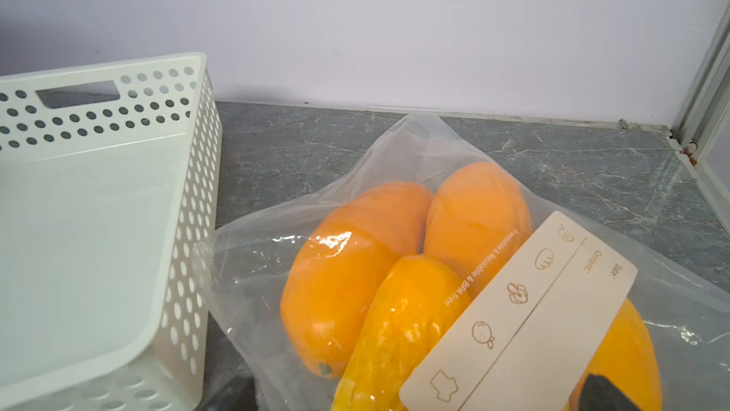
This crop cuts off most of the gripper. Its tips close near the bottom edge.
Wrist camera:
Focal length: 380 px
> Give me the range from the camera to the white basket @ column 43, row 213.
[A] 35 cm
[B] 63 cm
[A] 35 cm
> Is the target, the white basket @ column 43, row 213, left or right of where the fingers are?
[A] left
[B] right
[A] left
> With 20 cm more along my pointing direction, would I still be short of the bag @ column 320, row 292?
[A] Yes
[B] No
[B] No
> how far sideways is the bag @ column 320, row 292 from the tool tip
[A] left by 5 cm
[B] right by 5 cm
[A] left by 5 cm
